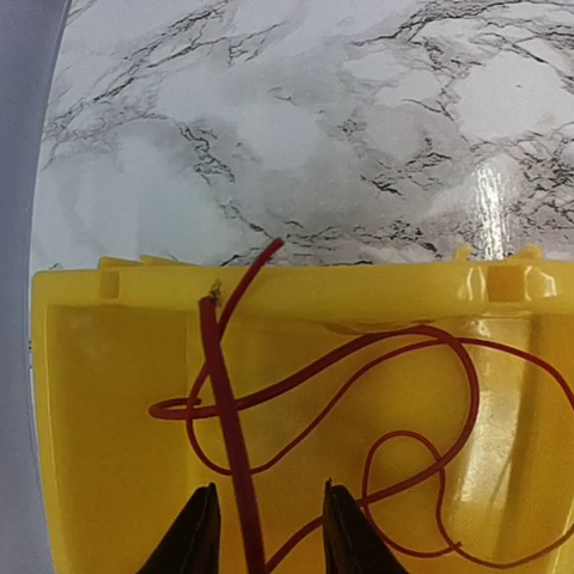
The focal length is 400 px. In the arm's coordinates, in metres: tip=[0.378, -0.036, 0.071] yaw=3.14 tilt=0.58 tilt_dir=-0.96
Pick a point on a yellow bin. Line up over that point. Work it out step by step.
Yellow bin: at (117, 340)
Going straight down, the gripper lands at: (328, 433)
Offset right in the picture ≈ -0.058 m
Offset up in the picture ≈ 0.041 m
Picture right, in the arm's axes = (cos(yaw), sin(yaw)) = (cos(3.14), sin(3.14)) = (-1.000, 0.002)
Picture up, in the arm's axes = (-sin(yaw), cos(yaw)) = (-0.002, -1.000)
Move = offset right × picture right + offset up × picture up = -0.058 × (-1.000, 0.002) + 0.041 × (-0.002, -1.000) = (0.058, -0.041) m
New position = tip + move = (0.378, -0.036) + (0.058, -0.041) = (0.436, -0.077) m
Length of the move = √(0.058² + (-0.041)²) = 0.071 m
Lined up already (within 0.02 m)? 0.071 ≥ 0.02, so no
